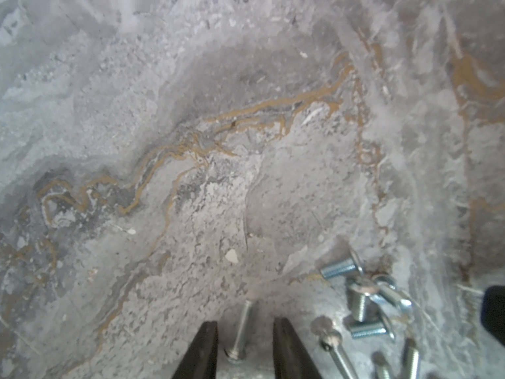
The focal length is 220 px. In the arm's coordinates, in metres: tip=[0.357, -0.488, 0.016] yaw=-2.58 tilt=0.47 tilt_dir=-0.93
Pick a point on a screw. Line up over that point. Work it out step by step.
Screw: at (236, 354)
Going straight down, the gripper lands at: (245, 327)
Gap right in the image ~ -0.004 m
Gap up in the image ~ -0.010 m
Image right, in the arm's axes = (cos(yaw), sin(yaw)) = (cos(-2.58), sin(-2.58)) = (-0.846, -0.533)
Image up, in the arm's axes = (-sin(yaw), cos(yaw)) = (0.533, -0.846)
Move = gap right * image right + gap up * image up = -0.004 * (-0.846, -0.533) + (-0.010) * (0.533, -0.846) = (-0.002, 0.011) m
Target = tip + move = (0.357, -0.488) + (-0.002, 0.011) = (0.355, -0.477) m
Length of the move = sqrt((-0.002)**2 + 0.011**2) = 0.011 m
Lined up already (within 0.02 m)? 0.011 < 0.02, so yes
